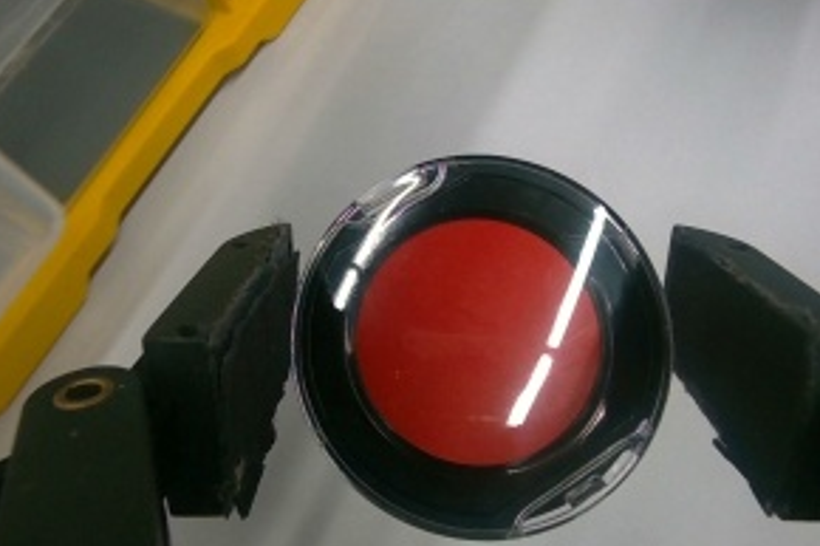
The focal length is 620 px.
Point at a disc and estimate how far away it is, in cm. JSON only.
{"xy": [479, 346], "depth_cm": 8.3}
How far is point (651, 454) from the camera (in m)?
0.21
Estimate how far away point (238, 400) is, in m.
0.07
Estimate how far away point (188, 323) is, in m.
0.07
